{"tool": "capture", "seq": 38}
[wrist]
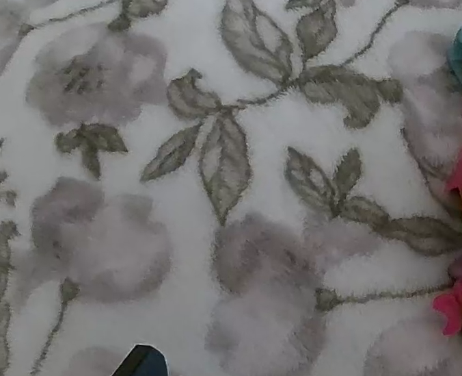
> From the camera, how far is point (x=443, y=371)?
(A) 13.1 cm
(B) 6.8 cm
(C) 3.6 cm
A
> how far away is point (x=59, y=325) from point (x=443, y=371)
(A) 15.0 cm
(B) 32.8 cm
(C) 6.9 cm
A
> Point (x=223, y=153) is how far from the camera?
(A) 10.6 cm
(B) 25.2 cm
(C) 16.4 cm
C
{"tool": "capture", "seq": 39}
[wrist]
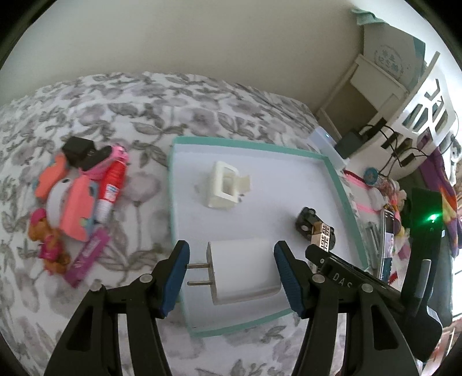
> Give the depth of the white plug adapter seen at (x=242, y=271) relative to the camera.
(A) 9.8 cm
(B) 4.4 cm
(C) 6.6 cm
A
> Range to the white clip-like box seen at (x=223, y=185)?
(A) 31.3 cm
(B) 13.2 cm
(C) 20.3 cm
C
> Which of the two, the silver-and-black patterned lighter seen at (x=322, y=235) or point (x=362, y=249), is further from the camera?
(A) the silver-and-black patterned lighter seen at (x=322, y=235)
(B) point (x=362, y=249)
B
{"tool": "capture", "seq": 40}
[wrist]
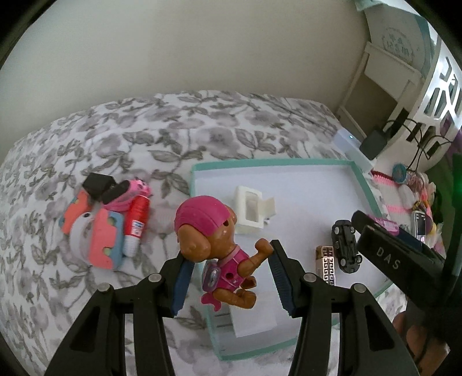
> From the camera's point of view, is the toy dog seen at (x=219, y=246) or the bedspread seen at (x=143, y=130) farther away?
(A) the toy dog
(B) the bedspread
B
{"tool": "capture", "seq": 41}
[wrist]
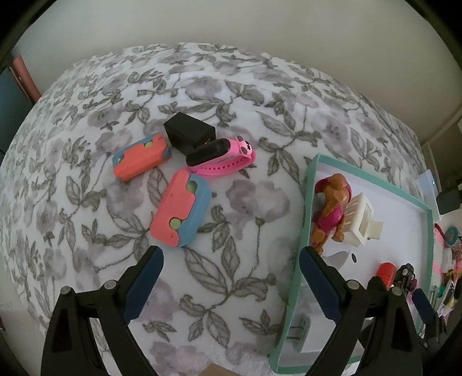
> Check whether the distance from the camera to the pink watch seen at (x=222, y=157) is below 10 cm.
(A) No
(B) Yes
A
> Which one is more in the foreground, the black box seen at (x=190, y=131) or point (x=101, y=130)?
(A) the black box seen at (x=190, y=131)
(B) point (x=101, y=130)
A
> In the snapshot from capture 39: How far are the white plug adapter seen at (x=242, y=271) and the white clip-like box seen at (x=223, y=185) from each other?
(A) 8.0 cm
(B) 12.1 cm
B
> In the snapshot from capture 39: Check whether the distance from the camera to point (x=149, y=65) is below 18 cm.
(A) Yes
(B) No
B
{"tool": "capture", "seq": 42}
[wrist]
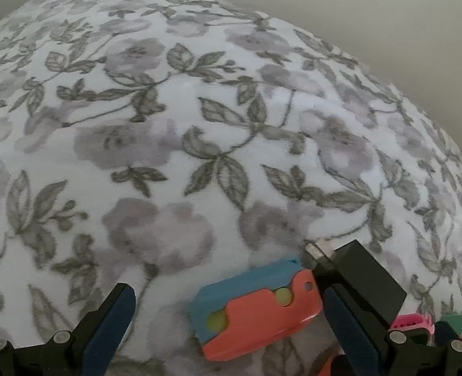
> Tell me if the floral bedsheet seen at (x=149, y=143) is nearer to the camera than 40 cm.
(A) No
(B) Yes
B
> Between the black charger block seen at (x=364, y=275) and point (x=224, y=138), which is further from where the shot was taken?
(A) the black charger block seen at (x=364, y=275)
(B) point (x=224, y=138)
B
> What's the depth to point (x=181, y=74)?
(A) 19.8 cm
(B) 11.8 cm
A
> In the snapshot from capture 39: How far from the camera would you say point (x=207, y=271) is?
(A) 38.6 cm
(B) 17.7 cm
B
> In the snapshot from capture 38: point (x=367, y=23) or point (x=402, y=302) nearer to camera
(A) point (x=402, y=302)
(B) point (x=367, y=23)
A
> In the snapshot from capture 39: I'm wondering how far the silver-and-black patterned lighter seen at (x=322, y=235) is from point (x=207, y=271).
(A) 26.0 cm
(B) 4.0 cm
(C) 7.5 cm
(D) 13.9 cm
D
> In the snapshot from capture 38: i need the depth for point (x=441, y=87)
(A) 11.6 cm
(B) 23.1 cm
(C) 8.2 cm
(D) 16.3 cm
D
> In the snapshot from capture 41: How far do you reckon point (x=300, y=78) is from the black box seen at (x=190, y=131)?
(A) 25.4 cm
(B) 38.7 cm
A
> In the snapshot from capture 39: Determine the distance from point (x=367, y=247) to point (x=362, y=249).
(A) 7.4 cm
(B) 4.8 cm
A
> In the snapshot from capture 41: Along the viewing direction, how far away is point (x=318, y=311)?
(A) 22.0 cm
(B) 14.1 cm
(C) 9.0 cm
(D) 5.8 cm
B
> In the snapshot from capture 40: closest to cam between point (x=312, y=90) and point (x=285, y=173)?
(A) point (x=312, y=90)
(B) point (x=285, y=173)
B
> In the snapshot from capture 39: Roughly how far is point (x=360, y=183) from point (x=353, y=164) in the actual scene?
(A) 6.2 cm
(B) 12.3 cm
A
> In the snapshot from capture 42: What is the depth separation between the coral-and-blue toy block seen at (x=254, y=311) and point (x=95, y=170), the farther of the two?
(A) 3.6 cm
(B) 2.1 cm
A
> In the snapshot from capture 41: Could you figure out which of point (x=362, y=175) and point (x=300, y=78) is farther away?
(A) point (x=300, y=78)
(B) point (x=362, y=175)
A
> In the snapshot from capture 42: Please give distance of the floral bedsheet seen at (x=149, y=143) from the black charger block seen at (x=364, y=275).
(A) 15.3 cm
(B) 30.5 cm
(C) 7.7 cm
A
